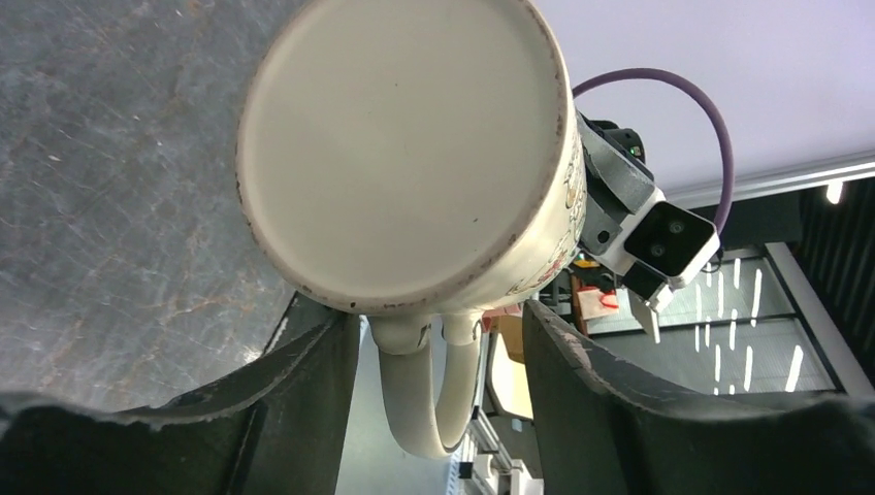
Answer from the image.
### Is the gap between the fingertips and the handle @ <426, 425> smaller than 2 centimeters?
no

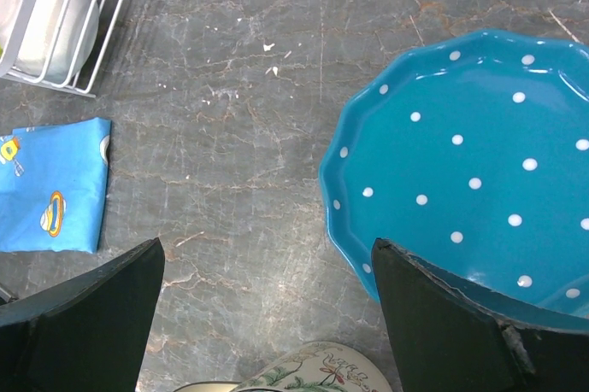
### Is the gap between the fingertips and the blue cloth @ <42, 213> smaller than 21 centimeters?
no

